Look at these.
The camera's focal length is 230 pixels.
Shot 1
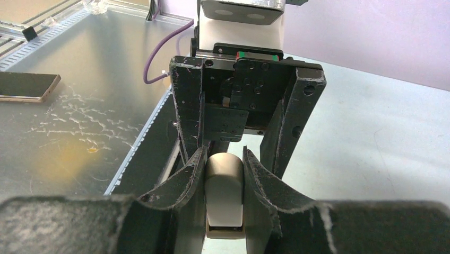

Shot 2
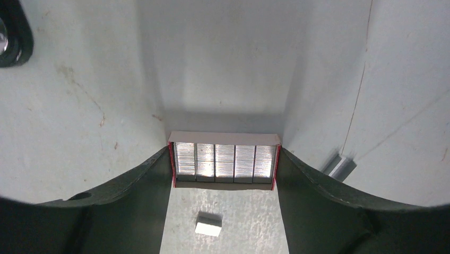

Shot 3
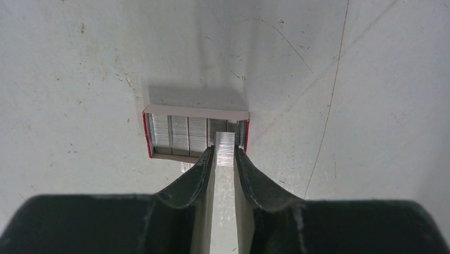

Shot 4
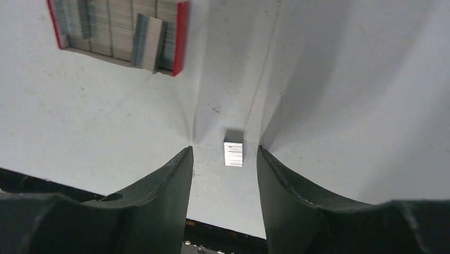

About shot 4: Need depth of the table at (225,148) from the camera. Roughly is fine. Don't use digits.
Six inches.
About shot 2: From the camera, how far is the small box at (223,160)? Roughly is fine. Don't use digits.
Six inches.
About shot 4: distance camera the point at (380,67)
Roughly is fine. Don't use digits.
Four inches.
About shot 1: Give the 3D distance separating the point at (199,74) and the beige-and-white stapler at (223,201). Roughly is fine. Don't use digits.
Three inches.
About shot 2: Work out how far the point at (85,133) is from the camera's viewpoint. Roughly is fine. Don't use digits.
Six inches.
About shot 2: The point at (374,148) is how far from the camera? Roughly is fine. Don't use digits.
Six inches.
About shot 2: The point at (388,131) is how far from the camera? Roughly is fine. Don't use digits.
Six inches.
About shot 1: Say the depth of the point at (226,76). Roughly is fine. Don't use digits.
Six inches.
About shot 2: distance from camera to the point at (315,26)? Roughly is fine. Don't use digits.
Five inches.
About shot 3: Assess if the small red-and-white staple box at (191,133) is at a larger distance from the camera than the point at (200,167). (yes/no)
Yes.
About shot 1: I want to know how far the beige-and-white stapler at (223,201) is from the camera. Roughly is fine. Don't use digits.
Five inches.
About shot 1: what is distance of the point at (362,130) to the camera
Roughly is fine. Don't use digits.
Twenty inches.
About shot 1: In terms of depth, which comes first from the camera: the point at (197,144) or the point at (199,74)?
The point at (199,74).
